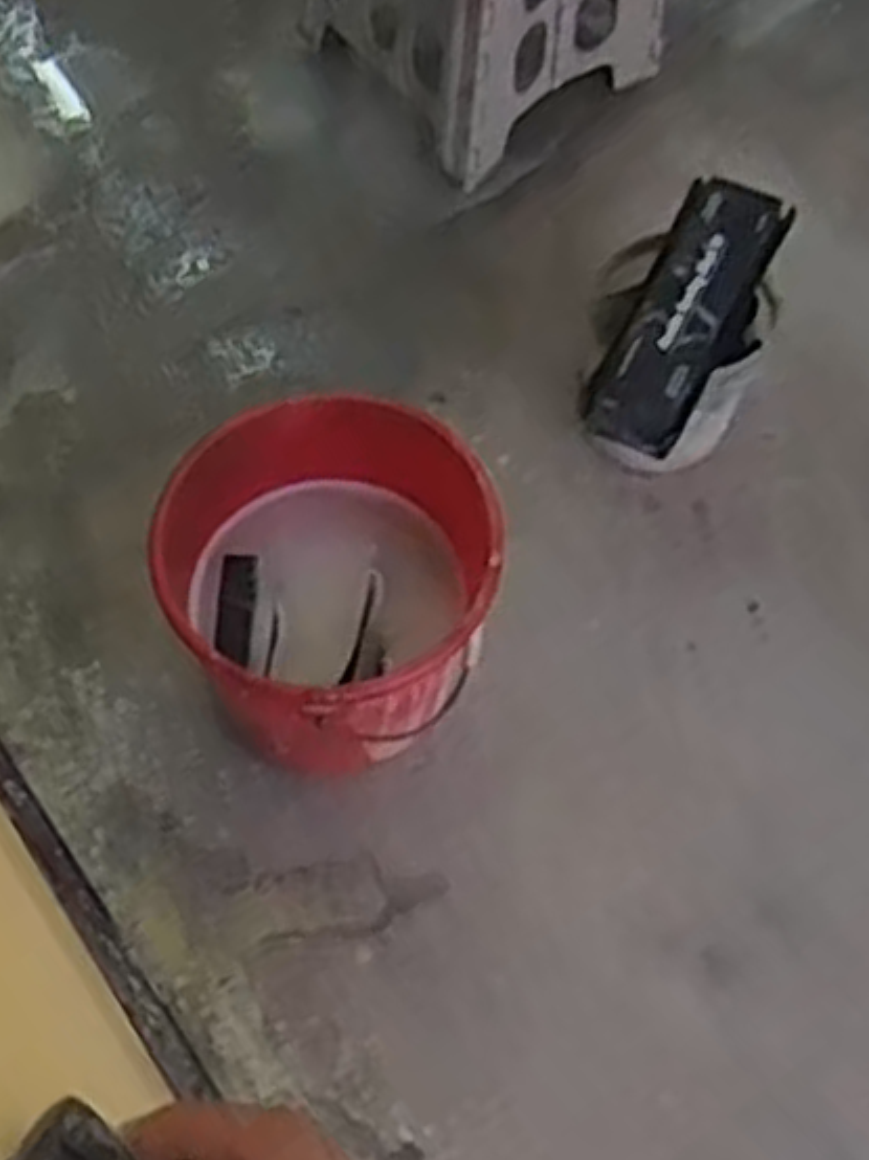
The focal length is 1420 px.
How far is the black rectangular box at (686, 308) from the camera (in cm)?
120.6
